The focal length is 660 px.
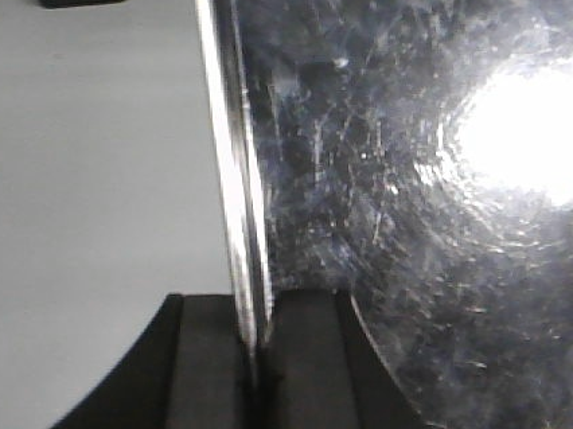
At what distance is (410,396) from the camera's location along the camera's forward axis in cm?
17.9

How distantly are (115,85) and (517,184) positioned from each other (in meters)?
2.08

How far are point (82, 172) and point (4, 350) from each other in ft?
2.54

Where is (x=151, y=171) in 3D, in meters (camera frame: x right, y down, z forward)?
(-0.416, -0.131, 2.025)

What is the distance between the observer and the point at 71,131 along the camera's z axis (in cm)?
185.7

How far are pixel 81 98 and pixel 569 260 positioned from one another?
1976 millimetres

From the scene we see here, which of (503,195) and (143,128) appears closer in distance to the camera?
(503,195)

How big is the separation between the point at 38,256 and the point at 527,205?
4.016 ft

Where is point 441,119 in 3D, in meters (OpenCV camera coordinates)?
(0.038, -0.024, 0.164)

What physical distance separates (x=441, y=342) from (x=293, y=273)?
0.129 feet

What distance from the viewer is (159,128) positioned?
2171mm

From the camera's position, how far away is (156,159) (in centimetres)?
208.5

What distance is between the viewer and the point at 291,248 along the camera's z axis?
162mm

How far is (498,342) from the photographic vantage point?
169 mm

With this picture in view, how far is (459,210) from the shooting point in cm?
16.5

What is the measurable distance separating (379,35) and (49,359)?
1.09 m

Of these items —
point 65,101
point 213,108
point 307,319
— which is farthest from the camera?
point 65,101

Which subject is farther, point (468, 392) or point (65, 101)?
point (65, 101)

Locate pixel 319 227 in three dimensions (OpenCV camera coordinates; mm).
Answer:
(8, 3, 159)

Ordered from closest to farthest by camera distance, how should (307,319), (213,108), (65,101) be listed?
(307,319) → (213,108) → (65,101)

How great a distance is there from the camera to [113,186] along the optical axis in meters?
1.84

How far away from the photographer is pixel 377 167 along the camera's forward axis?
0.16 meters

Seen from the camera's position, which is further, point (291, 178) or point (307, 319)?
point (291, 178)
